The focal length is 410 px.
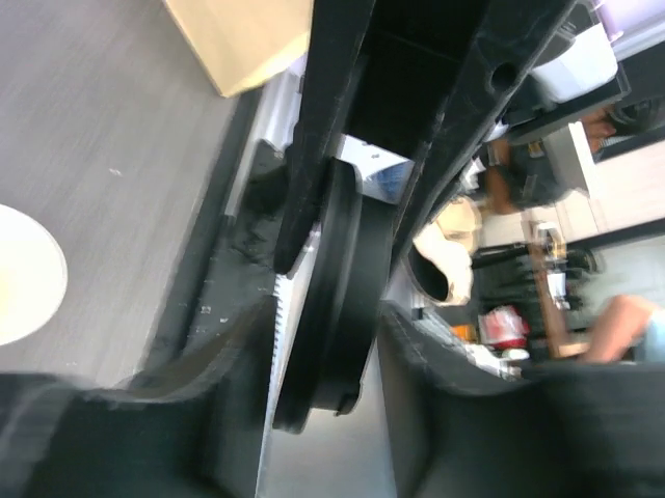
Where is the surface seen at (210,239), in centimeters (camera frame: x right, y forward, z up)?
(-15.2, 50.3, 1.5)

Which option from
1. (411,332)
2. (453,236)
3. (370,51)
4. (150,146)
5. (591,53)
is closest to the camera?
(411,332)

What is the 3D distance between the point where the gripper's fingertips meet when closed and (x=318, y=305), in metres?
0.045

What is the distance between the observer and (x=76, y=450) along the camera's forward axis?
0.035 metres

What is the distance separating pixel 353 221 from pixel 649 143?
464.1cm

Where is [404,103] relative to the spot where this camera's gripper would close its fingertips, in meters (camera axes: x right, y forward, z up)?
(0.030, 0.006, 0.075)

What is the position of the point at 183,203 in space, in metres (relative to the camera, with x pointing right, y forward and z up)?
(-0.176, 0.478, 0.056)

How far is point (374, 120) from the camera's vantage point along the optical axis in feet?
0.547

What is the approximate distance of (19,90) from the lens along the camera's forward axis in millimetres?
364

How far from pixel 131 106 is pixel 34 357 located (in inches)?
11.21

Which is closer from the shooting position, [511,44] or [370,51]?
[511,44]

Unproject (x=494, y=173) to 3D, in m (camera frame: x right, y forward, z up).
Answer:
(0.608, 1.541, 0.294)

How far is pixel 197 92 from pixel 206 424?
0.571m

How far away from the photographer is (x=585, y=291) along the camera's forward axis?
3.604 m

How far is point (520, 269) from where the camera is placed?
11.467 feet

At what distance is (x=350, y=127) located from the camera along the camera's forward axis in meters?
0.174

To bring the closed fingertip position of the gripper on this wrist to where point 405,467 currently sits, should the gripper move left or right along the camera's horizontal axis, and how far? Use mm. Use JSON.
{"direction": "right", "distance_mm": 18}

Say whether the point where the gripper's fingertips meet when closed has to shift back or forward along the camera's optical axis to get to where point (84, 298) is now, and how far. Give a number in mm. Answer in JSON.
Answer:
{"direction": "forward", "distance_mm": 211}

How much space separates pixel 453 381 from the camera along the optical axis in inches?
2.75

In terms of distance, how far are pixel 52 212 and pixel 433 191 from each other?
36.4 cm

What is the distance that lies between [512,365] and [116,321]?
2.928 ft

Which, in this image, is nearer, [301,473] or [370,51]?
[370,51]

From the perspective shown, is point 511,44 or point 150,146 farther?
point 150,146

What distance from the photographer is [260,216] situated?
56.3cm

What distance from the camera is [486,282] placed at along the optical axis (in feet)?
11.905

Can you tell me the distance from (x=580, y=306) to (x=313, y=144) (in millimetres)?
4132

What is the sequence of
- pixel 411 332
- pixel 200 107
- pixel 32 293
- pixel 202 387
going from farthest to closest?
pixel 200 107 > pixel 32 293 > pixel 411 332 > pixel 202 387
